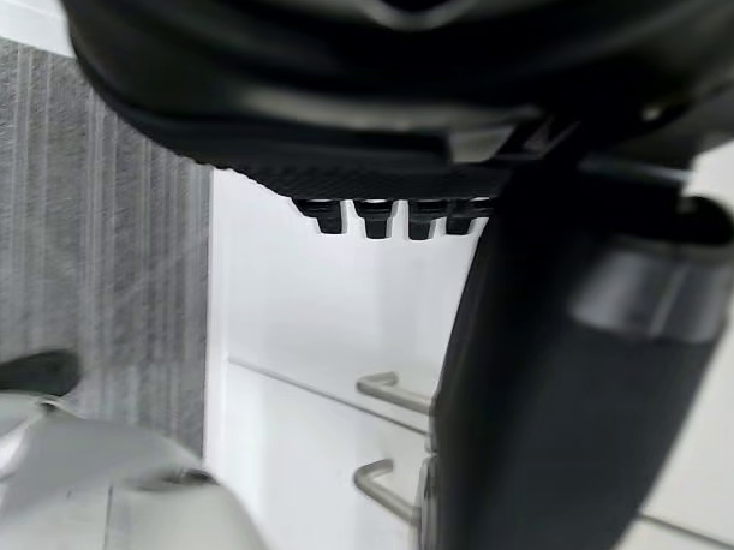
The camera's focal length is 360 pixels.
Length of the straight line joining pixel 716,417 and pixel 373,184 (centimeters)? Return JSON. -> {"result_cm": 24.6}
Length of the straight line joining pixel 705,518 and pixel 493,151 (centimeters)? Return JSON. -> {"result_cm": 26.7}
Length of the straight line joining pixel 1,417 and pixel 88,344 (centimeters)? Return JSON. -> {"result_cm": 31.5}
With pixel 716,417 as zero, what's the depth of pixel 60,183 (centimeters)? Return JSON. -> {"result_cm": 35.4}
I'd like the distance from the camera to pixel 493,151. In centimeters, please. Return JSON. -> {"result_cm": 5.3}
